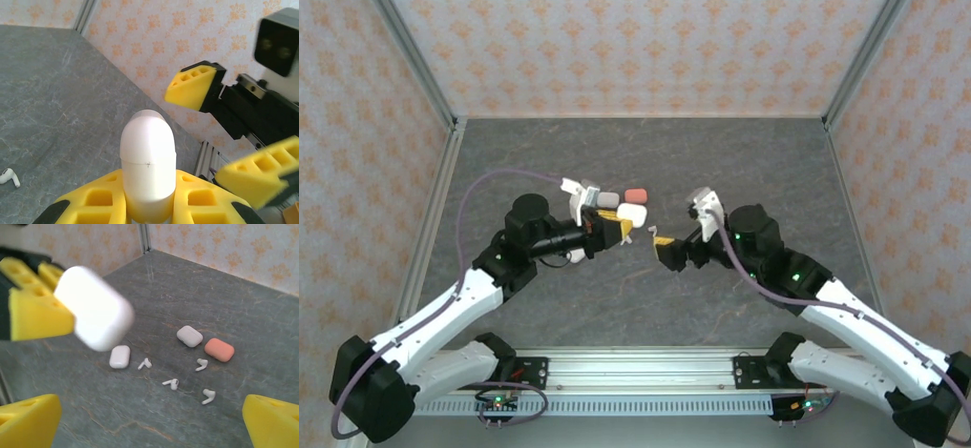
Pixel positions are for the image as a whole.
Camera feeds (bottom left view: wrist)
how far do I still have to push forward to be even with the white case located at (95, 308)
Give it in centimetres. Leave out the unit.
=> 4.6
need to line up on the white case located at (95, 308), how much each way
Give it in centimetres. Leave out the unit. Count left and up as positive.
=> 3.7, 3.5
